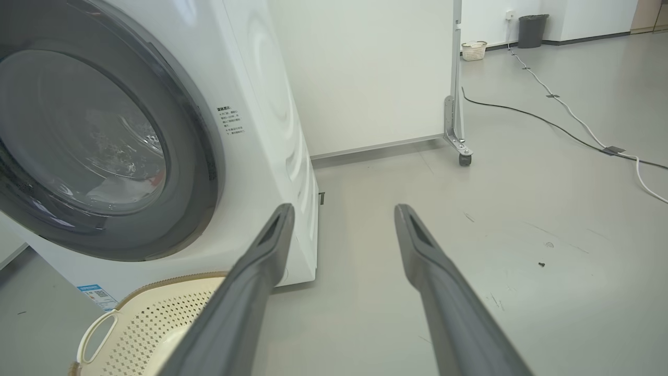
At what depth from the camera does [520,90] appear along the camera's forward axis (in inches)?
63.73

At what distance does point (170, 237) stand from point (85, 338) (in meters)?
0.248

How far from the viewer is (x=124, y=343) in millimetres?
530

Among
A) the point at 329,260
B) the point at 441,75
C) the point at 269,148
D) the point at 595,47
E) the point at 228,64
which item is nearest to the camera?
the point at 228,64

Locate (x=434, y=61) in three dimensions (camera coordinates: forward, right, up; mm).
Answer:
(944, 369, 529)

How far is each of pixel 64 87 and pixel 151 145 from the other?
151mm

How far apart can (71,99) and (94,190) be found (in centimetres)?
19.0

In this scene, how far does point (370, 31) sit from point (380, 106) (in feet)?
0.845

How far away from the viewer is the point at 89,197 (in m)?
0.512

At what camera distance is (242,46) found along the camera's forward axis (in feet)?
1.336

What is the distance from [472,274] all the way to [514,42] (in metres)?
3.139

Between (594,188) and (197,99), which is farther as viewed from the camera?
(594,188)

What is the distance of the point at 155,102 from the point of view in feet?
1.195

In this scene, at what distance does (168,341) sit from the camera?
0.620 meters

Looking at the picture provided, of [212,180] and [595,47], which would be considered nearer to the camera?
[212,180]

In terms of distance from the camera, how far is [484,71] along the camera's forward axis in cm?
212.6

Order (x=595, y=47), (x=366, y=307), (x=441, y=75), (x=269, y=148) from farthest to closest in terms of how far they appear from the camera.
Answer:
(x=595, y=47) > (x=441, y=75) > (x=366, y=307) > (x=269, y=148)

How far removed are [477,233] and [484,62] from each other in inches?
92.19

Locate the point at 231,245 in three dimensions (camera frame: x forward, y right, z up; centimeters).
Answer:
(57.5, -22.8, -8.8)

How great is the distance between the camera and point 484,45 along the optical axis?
8.155 feet

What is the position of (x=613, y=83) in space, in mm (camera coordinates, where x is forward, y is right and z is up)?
(1453, 1666, 725)

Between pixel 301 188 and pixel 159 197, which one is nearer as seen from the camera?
pixel 159 197

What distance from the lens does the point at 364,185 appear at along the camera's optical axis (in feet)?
3.495
